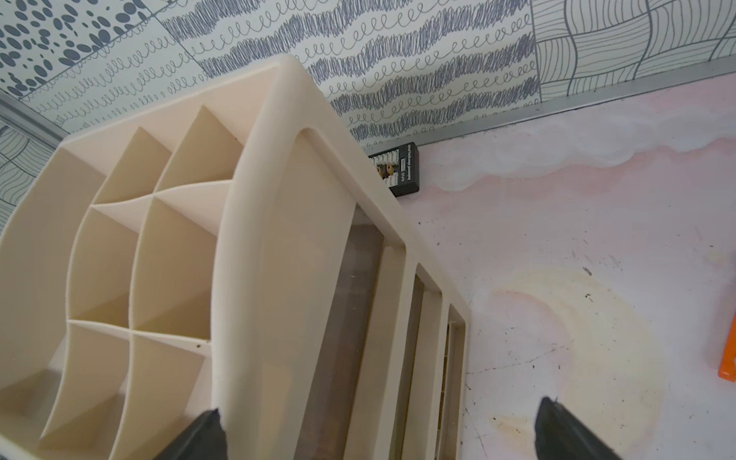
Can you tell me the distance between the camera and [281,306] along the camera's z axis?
0.126m

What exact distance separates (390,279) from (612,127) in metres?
0.325

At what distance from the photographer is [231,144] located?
178 mm

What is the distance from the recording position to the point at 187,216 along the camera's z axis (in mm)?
163

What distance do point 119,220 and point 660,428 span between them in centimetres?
37.2

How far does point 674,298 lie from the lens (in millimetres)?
274

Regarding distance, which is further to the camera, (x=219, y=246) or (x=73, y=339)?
(x=73, y=339)

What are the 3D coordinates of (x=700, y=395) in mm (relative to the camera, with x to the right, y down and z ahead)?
(236, 109, 242)

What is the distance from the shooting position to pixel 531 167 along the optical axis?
39.0 centimetres

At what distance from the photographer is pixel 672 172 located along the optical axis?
31.8 centimetres

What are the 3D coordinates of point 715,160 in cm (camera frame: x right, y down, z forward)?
(31.4, -5.9, 30.6)

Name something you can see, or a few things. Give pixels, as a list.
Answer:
- cabinet (261, 275)

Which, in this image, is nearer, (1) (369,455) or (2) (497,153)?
(1) (369,455)

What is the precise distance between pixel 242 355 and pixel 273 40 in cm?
42.2

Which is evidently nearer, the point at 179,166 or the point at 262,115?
the point at 262,115

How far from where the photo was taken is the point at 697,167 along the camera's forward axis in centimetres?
31.0

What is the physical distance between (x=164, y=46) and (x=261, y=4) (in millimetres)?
163

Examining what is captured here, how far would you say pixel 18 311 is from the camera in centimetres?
22.8
